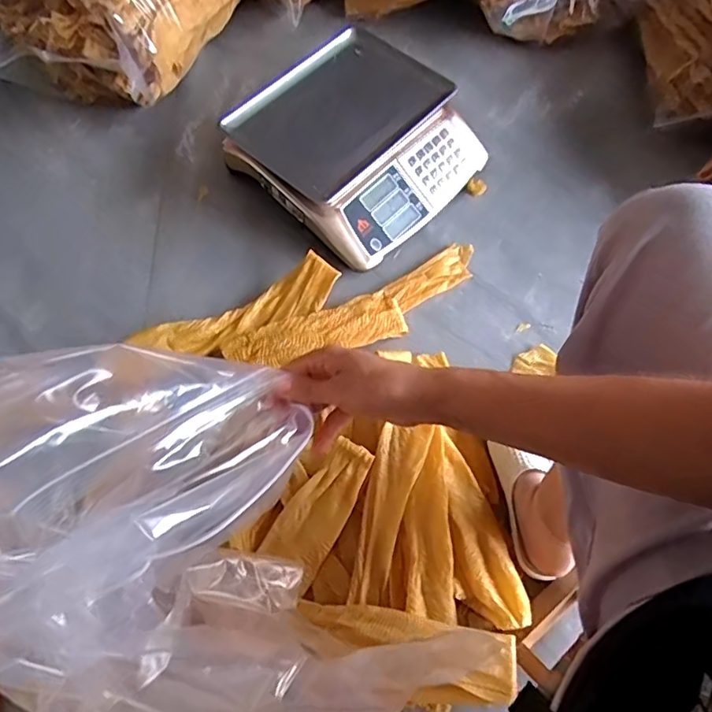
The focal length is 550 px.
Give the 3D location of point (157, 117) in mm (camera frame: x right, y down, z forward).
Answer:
(-362, -434, 996)

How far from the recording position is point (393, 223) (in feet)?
2.861

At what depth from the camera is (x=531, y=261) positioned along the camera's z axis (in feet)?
2.918

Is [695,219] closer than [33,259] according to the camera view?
Yes

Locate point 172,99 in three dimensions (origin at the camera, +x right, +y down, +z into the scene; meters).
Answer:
(-0.339, -0.473, 1.007)

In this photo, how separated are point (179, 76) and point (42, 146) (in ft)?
0.896

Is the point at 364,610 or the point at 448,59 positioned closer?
the point at 364,610

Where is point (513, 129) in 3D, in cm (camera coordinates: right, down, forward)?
(28.8, -41.5, 100.0)

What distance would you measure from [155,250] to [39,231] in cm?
20.5

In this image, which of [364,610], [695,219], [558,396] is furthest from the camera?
[364,610]

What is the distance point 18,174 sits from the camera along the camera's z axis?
948 mm

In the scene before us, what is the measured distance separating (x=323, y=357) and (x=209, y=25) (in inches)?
35.79

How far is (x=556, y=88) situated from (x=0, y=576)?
3.995ft

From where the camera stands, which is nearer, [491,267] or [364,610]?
[364,610]

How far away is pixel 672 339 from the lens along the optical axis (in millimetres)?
401

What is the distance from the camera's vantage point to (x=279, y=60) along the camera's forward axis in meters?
1.147

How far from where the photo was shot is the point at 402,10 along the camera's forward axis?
107.1 cm

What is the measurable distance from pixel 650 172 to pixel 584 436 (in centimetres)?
86.0

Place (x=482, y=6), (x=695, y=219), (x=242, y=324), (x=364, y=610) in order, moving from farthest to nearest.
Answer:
1. (x=482, y=6)
2. (x=242, y=324)
3. (x=364, y=610)
4. (x=695, y=219)

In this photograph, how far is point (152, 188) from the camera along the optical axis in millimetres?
927

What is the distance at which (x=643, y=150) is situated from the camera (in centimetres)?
100.2

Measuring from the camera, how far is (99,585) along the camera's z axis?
279 mm

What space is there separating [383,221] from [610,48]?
0.622 metres
